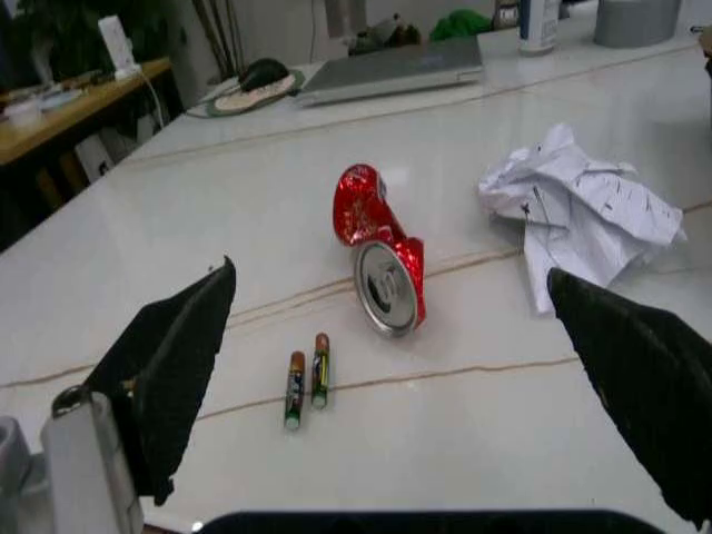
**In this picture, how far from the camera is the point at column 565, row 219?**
10.0 inches

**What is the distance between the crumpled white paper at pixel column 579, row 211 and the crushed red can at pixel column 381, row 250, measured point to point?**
5.6 inches

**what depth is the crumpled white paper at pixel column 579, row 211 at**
9.8 inches

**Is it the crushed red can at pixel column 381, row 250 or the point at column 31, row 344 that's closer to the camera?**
the crushed red can at pixel column 381, row 250

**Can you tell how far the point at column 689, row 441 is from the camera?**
2.8 inches

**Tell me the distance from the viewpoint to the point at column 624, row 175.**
9.7 inches

